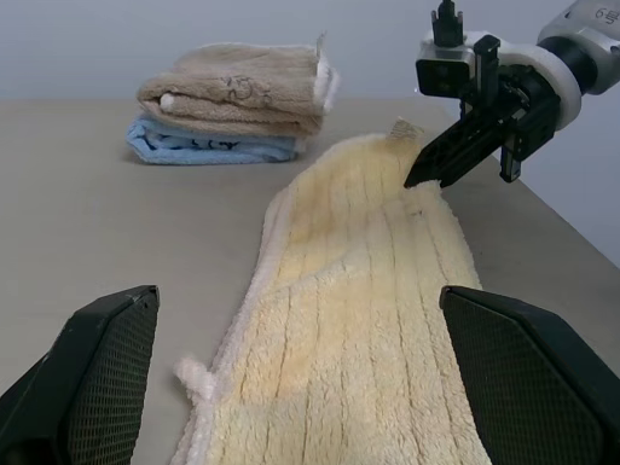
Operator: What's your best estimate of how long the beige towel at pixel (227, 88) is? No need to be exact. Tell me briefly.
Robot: Roughly 15 cm.
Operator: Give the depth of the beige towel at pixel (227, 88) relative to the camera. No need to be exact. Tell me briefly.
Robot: 36 cm.
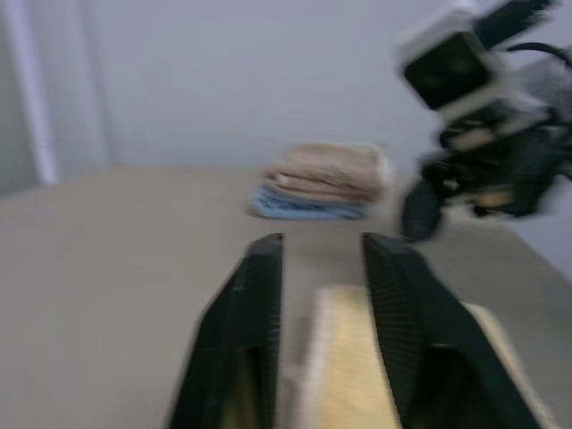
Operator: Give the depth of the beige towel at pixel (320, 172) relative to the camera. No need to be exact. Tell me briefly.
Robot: 41 cm.
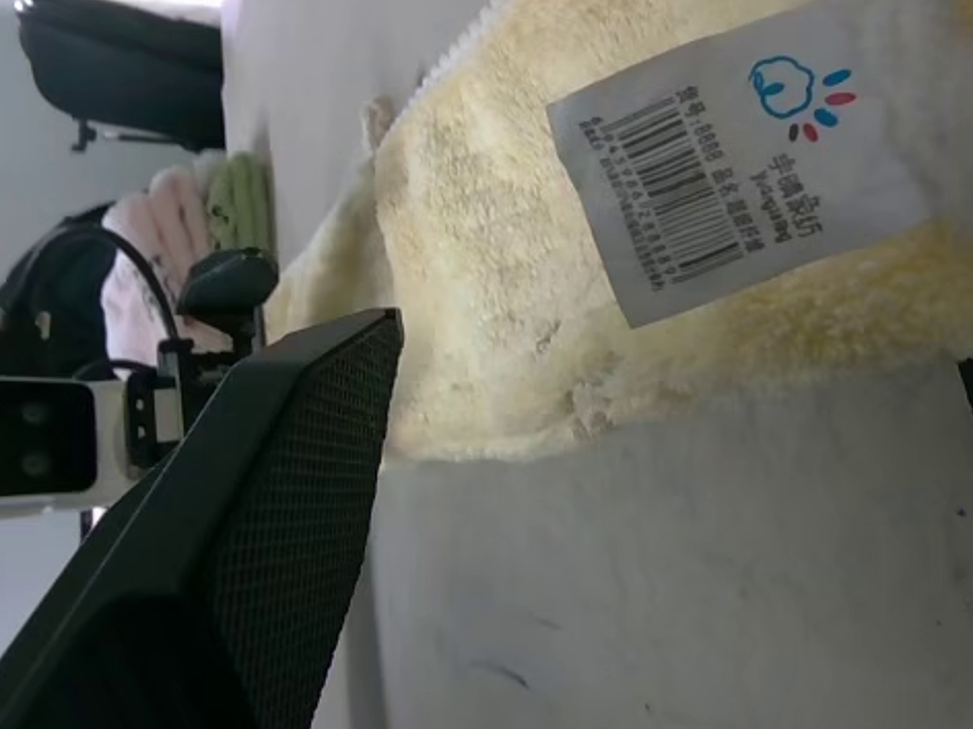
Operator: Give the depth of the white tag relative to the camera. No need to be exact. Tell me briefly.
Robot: 9 cm.
